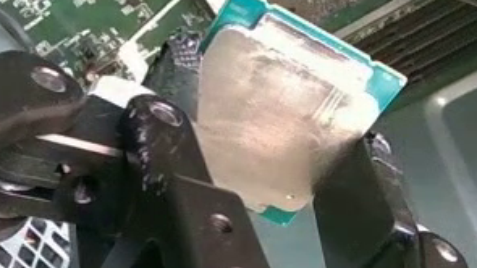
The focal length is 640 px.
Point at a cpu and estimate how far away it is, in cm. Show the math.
Position in the image: (280, 121)
Opposite edges: (200, 68), (342, 151)
Size in pixels = √((342 − 200)² + (151 − 68)²) = 164 px
Real size ≈ 3.9 cm
Depth = focal length × real size / size in pixels = 640 × 3.9 / 164 = 15.2 cm
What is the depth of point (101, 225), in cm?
11.0
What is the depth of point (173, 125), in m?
0.112
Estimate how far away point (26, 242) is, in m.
0.358
